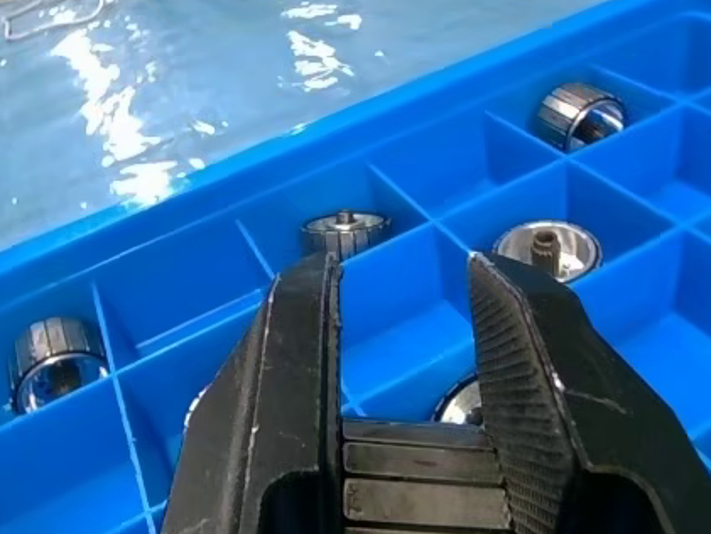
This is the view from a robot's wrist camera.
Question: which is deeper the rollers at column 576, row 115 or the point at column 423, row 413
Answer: the rollers at column 576, row 115

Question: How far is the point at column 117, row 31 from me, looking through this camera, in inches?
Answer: 22.8 in

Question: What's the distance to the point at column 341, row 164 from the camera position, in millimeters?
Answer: 242 mm

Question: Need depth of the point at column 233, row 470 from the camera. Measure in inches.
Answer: 2.4 in

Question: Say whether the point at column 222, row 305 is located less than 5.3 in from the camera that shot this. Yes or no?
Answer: no

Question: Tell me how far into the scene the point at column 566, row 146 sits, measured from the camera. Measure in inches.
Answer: 10.3 in

